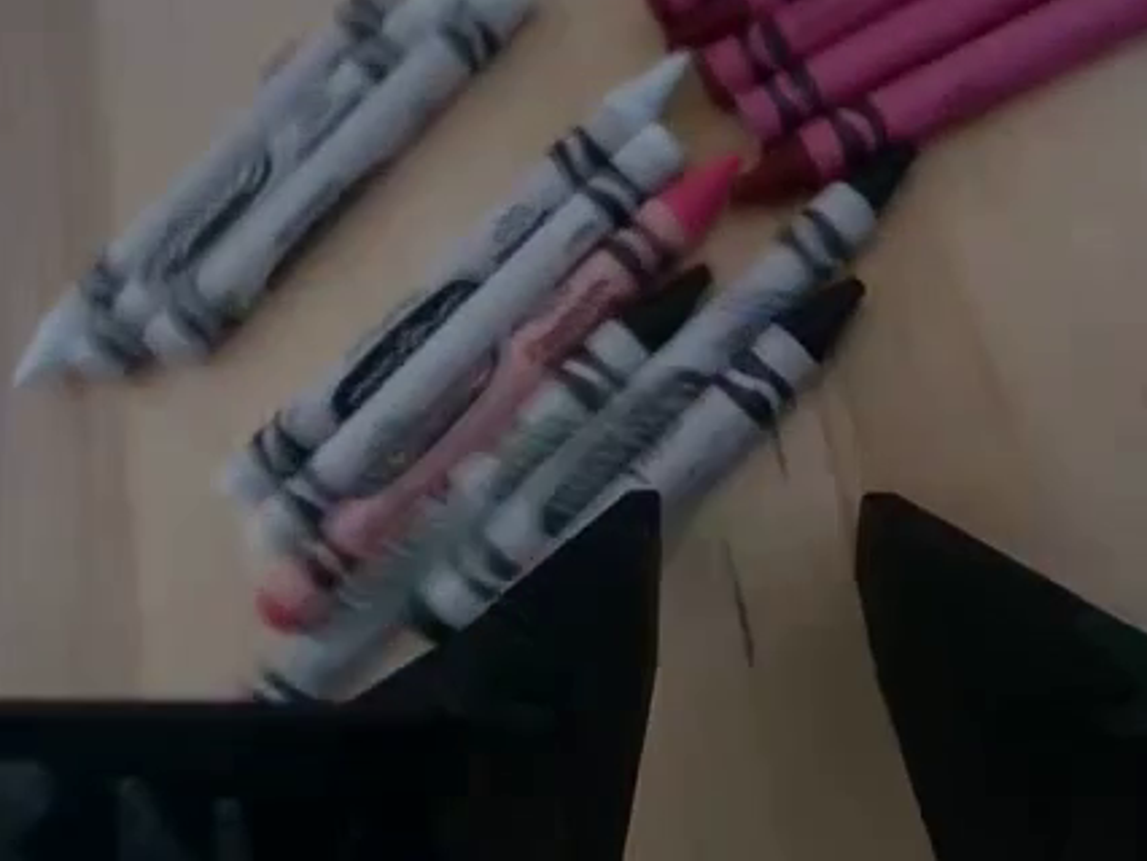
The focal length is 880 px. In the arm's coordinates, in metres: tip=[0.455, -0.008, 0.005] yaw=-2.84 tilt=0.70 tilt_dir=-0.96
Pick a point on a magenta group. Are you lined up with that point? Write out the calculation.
Magenta group: pixel (967, 1)
Spot straight below the gripper: (772, 538)
Offset right in the image ~ 0.031 m
Offset up in the image ~ 0.068 m
Image right, in the arm's axes = (cos(yaw), sin(yaw)) = (cos(-2.84), sin(-2.84)) = (-0.955, -0.297)
Image up, in the arm's axes = (-sin(yaw), cos(yaw)) = (0.297, -0.955)
Move = offset right * image right + offset up * image up = 0.031 * (-0.955, -0.297) + 0.068 * (0.297, -0.955) = (-0.009, -0.074) m
Target = tip + move = (0.455, -0.008) + (-0.009, -0.074) = (0.446, -0.082) m
Distance to move = sqrt((-0.009)**2 + (-0.074)**2) = 0.075 m
Lined up (within 0.02 m)? 0.075 >= 0.02, so no
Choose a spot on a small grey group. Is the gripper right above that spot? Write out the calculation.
Small grey group: pixel (275, 168)
Spot straight below the gripper: (772, 538)
Offset right in the image ~ -0.075 m
Offset up in the image ~ 0.059 m
Image right, in the arm's axes = (cos(yaw), sin(yaw)) = (cos(-2.84), sin(-2.84)) = (-0.955, -0.297)
Image up, in the arm's axes = (-sin(yaw), cos(yaw)) = (0.297, -0.955)
Move = offset right * image right + offset up * image up = -0.075 * (-0.955, -0.297) + 0.059 * (0.297, -0.955) = (0.089, -0.034) m
Target = tip + move = (0.455, -0.008) + (0.089, -0.034) = (0.544, -0.042) m
Distance to move = sqrt(0.089**2 + (-0.034)**2) = 0.095 m
Lined up (within 0.02 m)? 0.095 >= 0.02, so no
